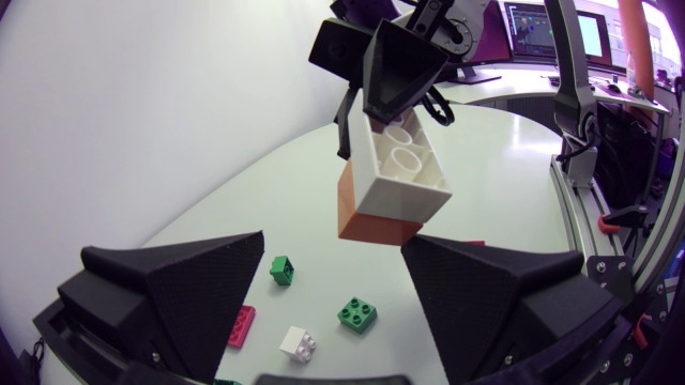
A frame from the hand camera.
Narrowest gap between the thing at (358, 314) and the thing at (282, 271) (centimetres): 10.0
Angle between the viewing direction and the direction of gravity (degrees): 59
